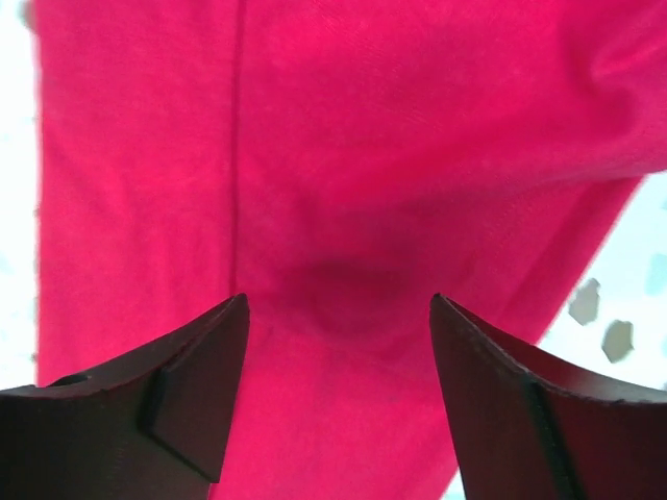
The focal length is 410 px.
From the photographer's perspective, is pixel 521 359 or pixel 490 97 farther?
pixel 490 97

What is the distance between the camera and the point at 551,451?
2.50 inches

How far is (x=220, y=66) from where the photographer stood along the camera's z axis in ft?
0.497

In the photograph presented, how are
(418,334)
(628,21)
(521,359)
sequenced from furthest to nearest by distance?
(418,334)
(628,21)
(521,359)

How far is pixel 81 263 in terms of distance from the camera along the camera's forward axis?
0.193m

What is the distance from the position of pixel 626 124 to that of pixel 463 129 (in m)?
0.055

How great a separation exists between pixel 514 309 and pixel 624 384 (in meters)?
0.104

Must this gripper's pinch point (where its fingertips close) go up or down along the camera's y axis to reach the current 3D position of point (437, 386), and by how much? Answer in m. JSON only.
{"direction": "down", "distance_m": 0.042}

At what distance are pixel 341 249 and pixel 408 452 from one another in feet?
0.356

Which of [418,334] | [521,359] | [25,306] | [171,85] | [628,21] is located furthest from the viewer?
[25,306]

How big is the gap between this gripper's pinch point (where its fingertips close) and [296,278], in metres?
0.033

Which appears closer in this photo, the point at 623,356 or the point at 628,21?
the point at 628,21

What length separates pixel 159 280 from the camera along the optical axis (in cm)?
18.8

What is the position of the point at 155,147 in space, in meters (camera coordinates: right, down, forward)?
(-0.076, -0.045, 0.166)

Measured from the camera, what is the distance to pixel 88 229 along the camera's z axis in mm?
188

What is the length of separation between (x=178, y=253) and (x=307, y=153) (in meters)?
0.075

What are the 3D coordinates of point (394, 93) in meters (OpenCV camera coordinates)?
(0.019, -0.060, 0.149)

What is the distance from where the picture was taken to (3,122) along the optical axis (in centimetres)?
17.6

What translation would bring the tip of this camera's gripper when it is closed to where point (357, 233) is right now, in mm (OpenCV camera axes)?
(8, -27, 19)

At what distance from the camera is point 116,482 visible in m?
0.067

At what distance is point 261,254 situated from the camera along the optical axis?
0.577 ft

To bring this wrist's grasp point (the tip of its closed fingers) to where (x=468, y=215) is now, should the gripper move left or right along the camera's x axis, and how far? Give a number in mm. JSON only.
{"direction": "right", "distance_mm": 51}

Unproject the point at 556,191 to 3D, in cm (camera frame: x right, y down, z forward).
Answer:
(8.1, -2.5, 15.4)

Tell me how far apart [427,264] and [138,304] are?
13.6 centimetres

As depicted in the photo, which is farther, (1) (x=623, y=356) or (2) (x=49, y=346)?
(2) (x=49, y=346)

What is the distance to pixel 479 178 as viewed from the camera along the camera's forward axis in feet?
0.507

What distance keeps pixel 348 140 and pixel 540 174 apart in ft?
0.238
